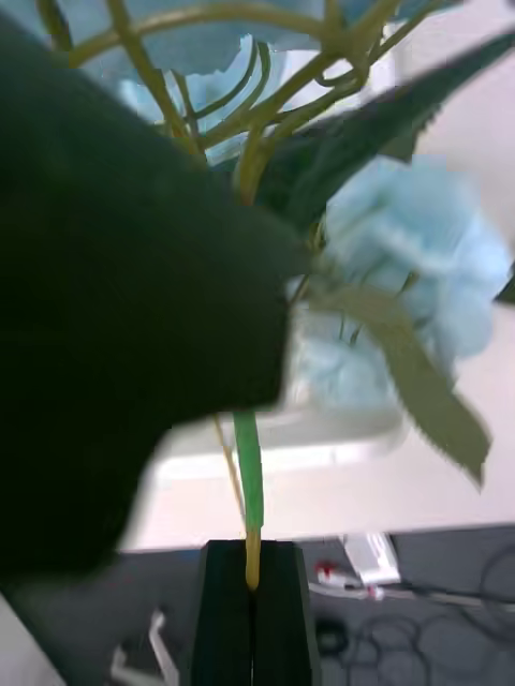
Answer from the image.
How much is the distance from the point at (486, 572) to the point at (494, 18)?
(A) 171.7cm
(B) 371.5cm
A
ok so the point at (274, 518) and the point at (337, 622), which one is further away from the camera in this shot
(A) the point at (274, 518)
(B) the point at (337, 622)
B
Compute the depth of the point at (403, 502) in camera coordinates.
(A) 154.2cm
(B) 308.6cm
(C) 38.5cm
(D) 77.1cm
C
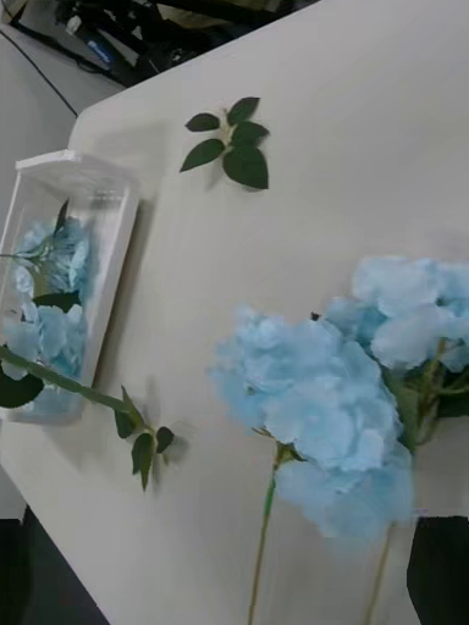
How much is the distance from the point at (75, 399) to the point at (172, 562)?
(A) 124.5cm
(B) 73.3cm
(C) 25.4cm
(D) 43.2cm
C
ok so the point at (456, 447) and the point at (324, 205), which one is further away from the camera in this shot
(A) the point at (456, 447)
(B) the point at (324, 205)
B
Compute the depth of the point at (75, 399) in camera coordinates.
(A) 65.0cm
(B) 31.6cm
A
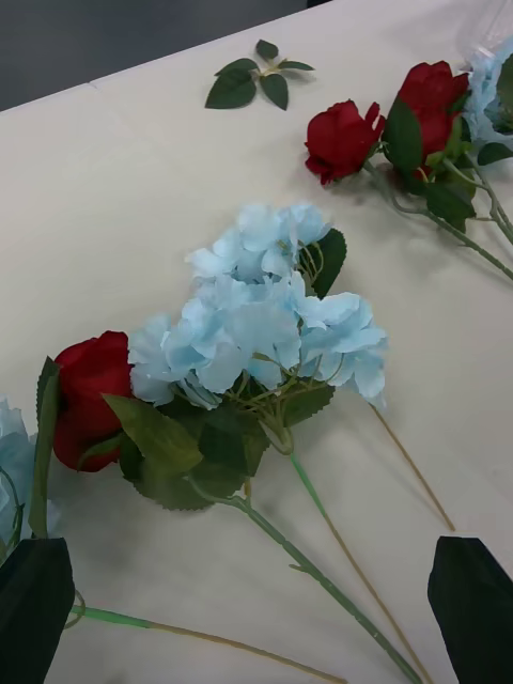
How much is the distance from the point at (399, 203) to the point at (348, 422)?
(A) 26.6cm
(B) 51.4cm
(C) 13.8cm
A
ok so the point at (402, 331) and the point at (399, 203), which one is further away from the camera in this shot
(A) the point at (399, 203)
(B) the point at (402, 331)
A
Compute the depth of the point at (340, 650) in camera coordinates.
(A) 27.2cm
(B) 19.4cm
A
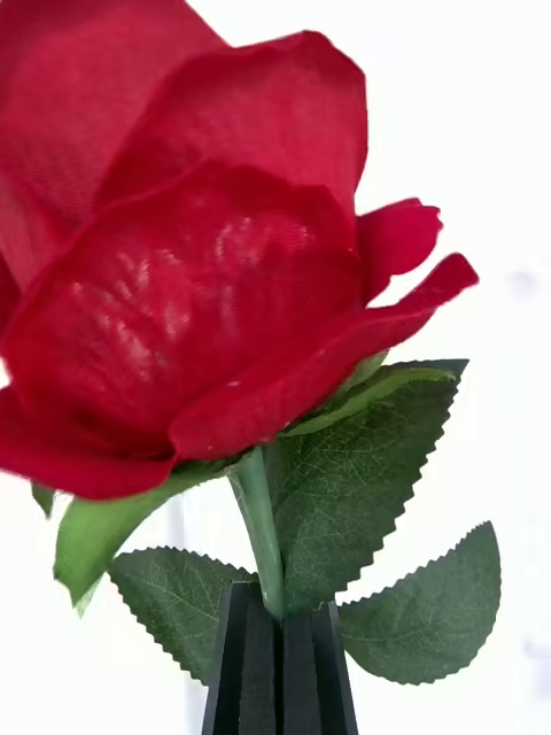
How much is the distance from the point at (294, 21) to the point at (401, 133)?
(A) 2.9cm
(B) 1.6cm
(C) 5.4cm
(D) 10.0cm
D
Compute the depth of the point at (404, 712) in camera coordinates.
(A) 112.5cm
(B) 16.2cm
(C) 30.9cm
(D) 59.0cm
C
